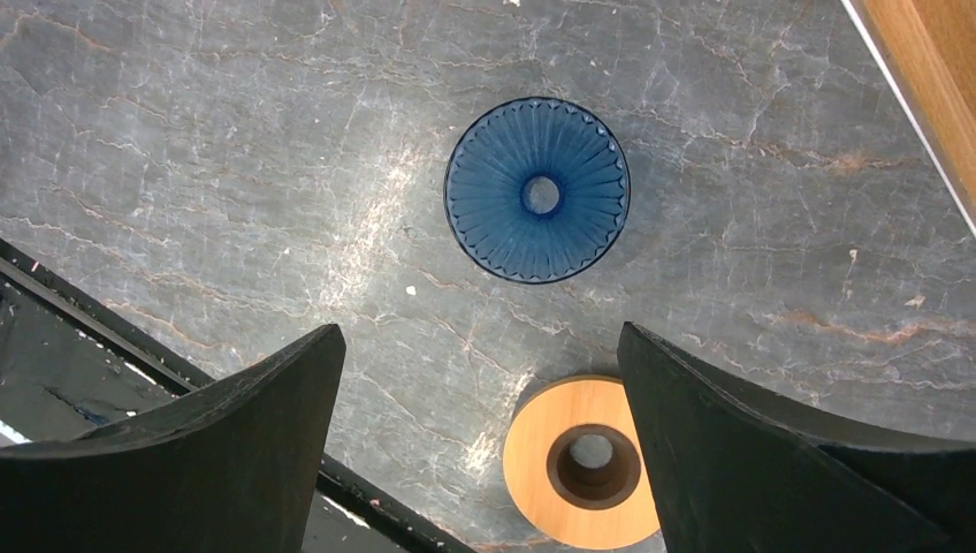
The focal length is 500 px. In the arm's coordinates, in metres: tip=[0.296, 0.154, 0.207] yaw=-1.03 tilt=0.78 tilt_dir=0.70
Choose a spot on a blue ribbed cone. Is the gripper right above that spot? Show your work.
Blue ribbed cone: pixel (538, 190)
Where the gripper would land: (515, 286)
Gap right in the picture: about 0.008 m
Gap up in the picture: about 0.054 m
Picture right, in the arm's axes = (cos(yaw), sin(yaw)) = (cos(-1.03), sin(-1.03)) = (0.515, -0.857)
Picture up, in the arm's axes = (-sin(yaw), cos(yaw)) = (0.857, 0.515)
Move = gap right * picture right + gap up * picture up = 0.008 * (0.515, -0.857) + 0.054 * (0.857, 0.515) = (0.050, 0.021) m
Goal = tip + move = (0.296, 0.154) + (0.050, 0.021) = (0.346, 0.175) m
Length of the move = sqrt(0.050^2 + 0.021^2) = 0.054 m
Lined up (within 0.02 m)? 0.054 >= 0.02, so no
